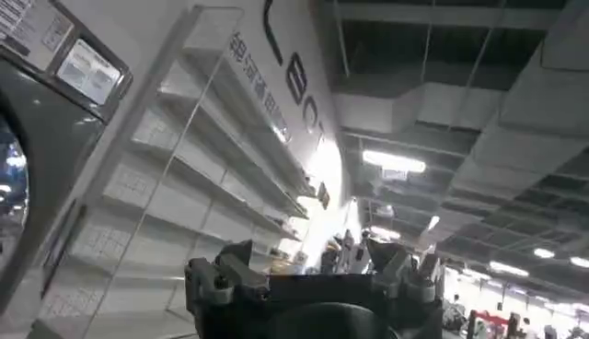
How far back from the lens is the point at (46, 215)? 61.1 cm.
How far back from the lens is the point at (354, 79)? 491.4 cm.
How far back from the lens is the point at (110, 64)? 63.9 cm.
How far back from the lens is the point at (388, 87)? 461.4 cm.
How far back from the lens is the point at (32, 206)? 58.1 cm.
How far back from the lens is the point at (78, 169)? 64.9 cm.
